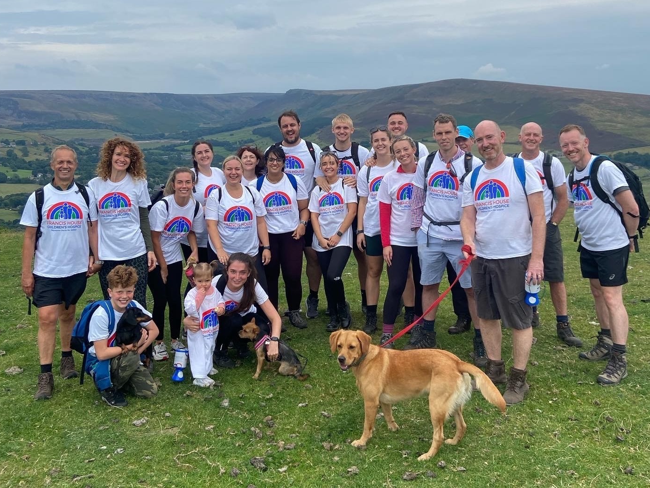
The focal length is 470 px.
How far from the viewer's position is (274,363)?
7.29 metres

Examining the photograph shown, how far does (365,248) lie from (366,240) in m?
0.24

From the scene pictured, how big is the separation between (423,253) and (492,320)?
154cm

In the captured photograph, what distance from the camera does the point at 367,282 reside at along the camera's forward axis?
8583mm

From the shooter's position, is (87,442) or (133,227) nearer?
(87,442)

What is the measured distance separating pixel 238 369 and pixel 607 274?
5.71 m

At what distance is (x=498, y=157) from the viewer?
5940 mm

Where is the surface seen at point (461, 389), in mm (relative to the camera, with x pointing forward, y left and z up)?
(4978, -1460, -1554)

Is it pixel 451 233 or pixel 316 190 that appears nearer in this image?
pixel 451 233

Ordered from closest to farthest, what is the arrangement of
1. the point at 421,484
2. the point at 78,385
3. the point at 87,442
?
the point at 421,484, the point at 87,442, the point at 78,385

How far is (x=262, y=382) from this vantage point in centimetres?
704

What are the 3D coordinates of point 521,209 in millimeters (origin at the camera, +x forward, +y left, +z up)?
(5832, -2461, 432)

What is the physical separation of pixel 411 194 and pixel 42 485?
609 centimetres

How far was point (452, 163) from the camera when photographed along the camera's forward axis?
23.1 feet

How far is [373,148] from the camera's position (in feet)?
27.4

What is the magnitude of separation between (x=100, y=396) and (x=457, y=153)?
630 centimetres

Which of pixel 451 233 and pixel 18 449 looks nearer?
pixel 18 449

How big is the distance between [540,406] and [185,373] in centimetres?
507

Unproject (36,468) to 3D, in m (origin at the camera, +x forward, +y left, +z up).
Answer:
(5.03, 3.13, -2.43)

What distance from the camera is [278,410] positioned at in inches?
245

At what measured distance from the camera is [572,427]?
543 centimetres

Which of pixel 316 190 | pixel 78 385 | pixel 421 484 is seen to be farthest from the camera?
pixel 316 190

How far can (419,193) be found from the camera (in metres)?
7.51
